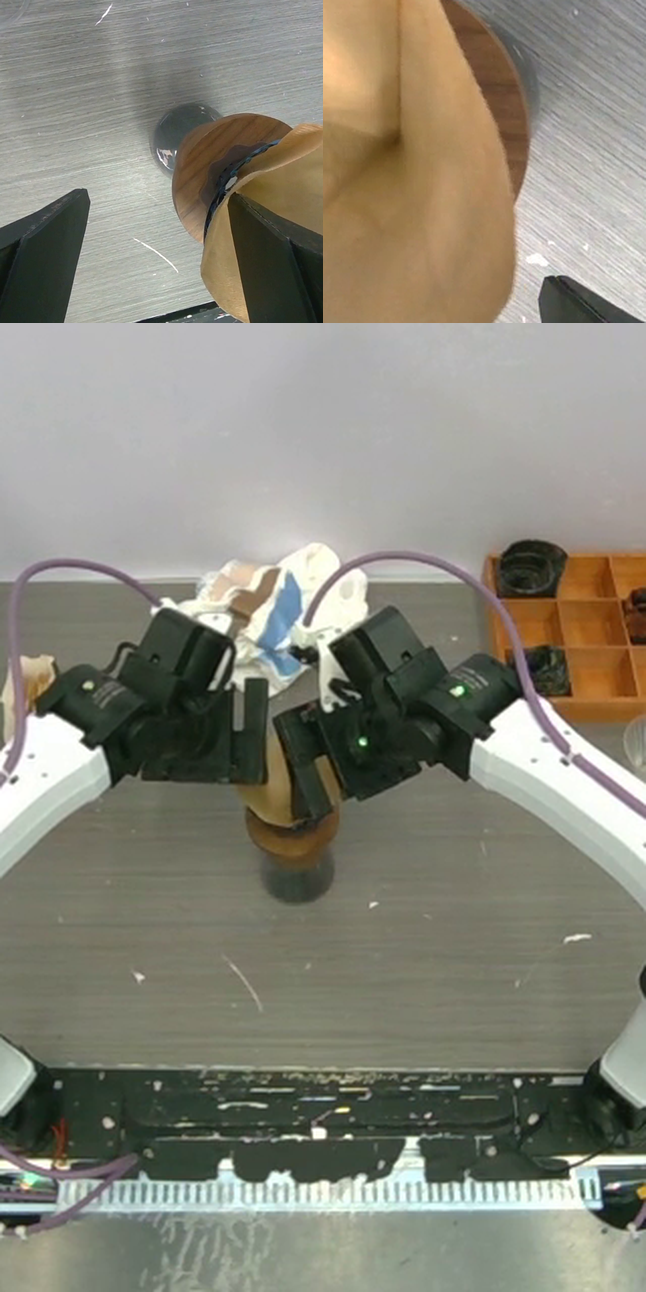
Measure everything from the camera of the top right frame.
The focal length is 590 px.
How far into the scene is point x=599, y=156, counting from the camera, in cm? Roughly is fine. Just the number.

32

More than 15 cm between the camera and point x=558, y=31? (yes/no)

Yes.

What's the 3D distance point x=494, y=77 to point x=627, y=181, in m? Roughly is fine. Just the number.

0.16

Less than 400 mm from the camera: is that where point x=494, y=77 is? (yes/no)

Yes.

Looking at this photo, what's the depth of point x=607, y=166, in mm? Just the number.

316

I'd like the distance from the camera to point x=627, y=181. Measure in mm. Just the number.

316

